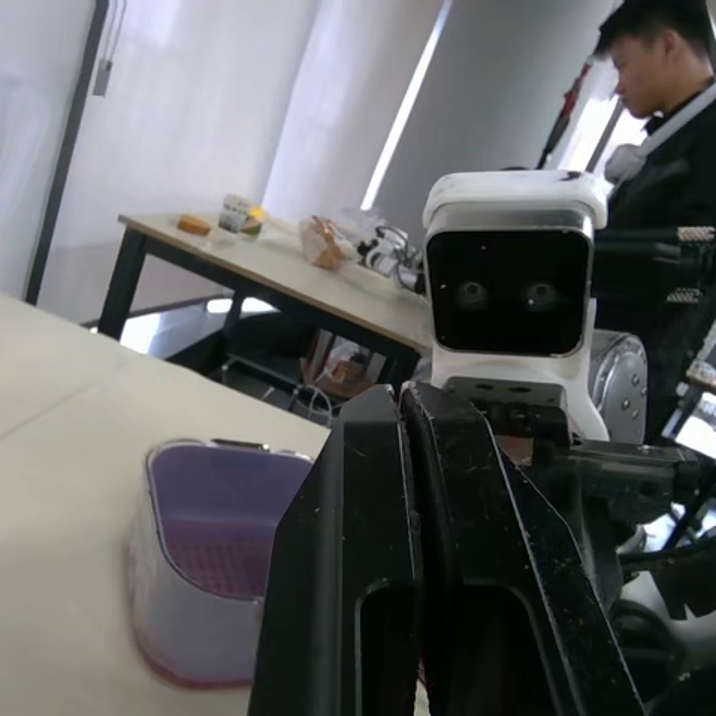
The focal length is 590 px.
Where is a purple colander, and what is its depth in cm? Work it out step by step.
Position in the image: (215, 561)
Opposite edges: (182, 684), (232, 441)
Span in the image = √((232 − 182)² + (684 − 441)²) = 248 px
Physical span ≈ 16.1 cm
Depth = focal length × physical span / span in the image = 590 × 16.1 / 248 = 38.3 cm
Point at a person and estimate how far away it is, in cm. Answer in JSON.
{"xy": [694, 135], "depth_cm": 97.1}
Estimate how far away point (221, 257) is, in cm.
125.9
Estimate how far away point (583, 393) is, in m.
0.167
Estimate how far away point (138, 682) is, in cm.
29.9
